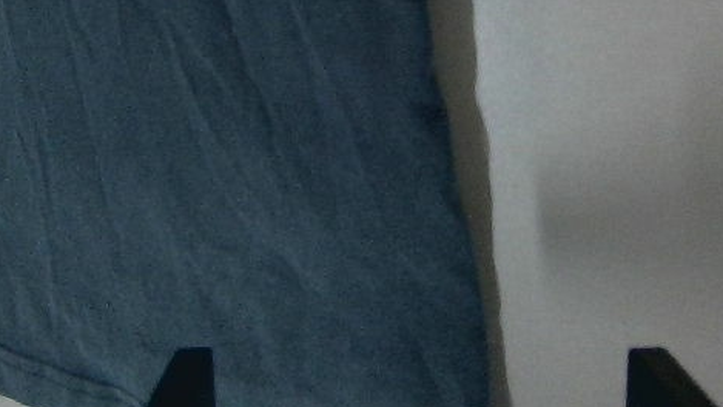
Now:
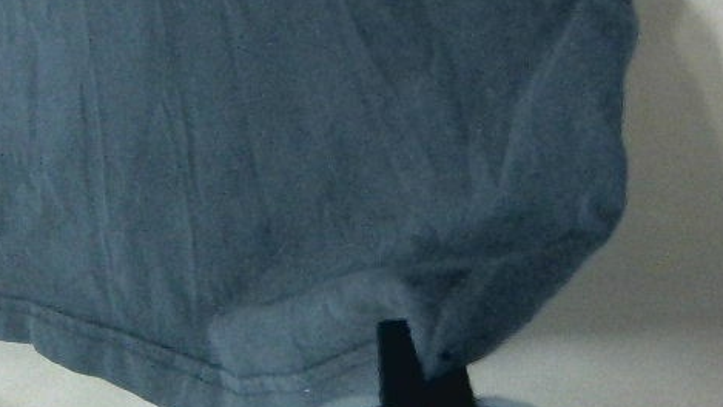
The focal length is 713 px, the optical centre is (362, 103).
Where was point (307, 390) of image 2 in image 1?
out of view
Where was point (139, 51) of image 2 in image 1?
out of view
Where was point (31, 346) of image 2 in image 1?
out of view
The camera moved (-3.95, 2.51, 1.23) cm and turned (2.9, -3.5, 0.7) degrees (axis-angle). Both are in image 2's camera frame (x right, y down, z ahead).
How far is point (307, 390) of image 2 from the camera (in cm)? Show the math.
In image 1: out of view, so can't triangulate
Depth ≈ 24.3 cm
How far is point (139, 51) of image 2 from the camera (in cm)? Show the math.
In image 1: out of view, so can't triangulate
Depth ≈ 26.1 cm
